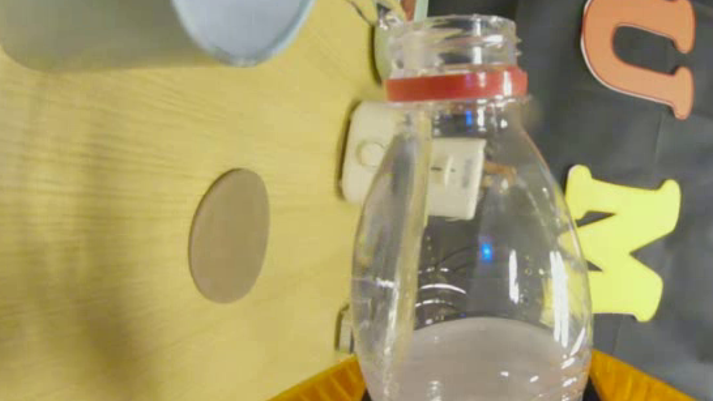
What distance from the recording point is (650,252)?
742 millimetres

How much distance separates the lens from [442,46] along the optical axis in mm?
85

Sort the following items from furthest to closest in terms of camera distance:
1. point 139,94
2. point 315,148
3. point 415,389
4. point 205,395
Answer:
point 315,148 → point 205,395 → point 139,94 → point 415,389

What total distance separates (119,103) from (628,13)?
3.257 feet

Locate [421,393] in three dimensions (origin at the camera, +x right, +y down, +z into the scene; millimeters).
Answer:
(12, 52, 90)

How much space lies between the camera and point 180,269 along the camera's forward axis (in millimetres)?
246

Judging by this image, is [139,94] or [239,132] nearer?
[139,94]

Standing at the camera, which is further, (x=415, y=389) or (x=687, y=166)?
(x=687, y=166)

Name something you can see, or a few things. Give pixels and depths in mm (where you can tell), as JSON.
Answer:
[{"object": "clear plastic bottle", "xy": [472, 268]}, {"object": "round brown coaster", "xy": [229, 235], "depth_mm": 297}, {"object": "wooden table", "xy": [62, 240]}]

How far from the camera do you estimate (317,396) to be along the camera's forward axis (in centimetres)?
11.2

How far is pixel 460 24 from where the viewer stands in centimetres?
8.3

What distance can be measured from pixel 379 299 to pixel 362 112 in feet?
1.343

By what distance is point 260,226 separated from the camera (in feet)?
1.119

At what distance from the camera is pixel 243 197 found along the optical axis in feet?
1.015

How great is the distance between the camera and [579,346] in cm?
8.6

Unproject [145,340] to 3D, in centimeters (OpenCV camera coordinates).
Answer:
(-12.7, 9.0, 21.3)

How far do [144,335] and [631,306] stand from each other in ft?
2.942

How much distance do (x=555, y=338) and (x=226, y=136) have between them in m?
0.247
